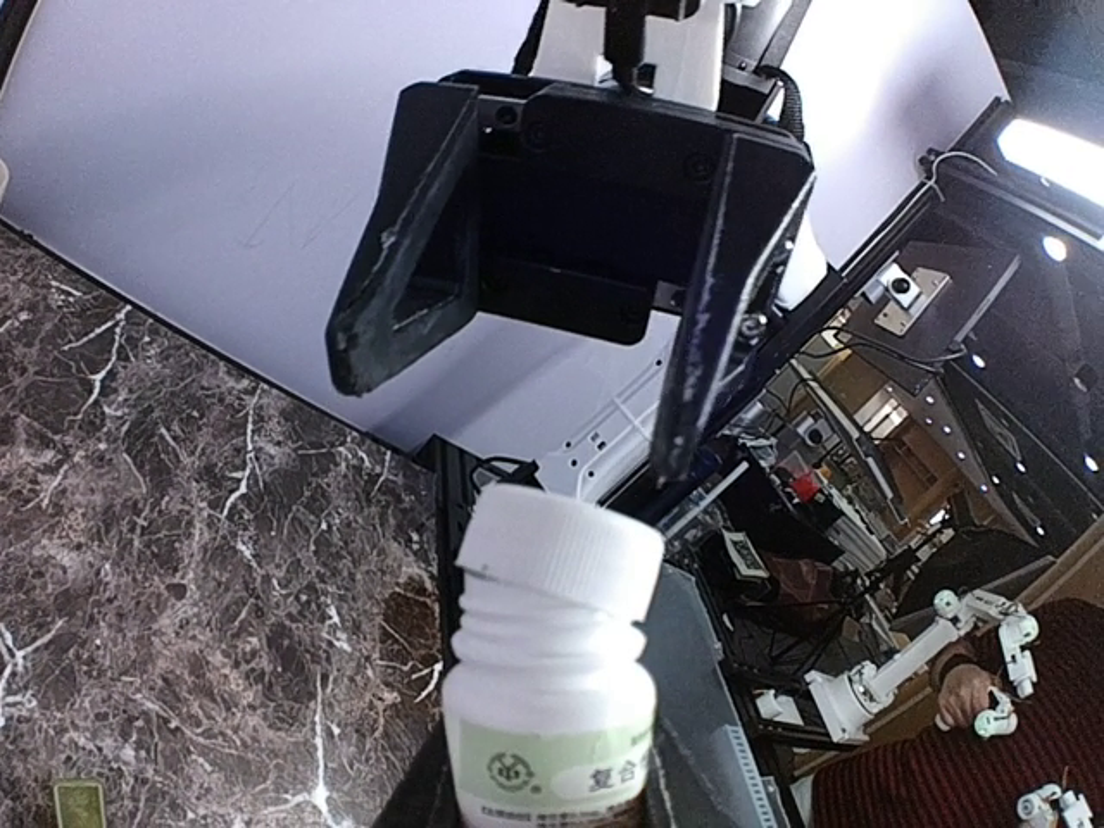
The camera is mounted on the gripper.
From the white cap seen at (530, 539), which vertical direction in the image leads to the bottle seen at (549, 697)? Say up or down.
down

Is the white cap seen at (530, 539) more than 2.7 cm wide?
no

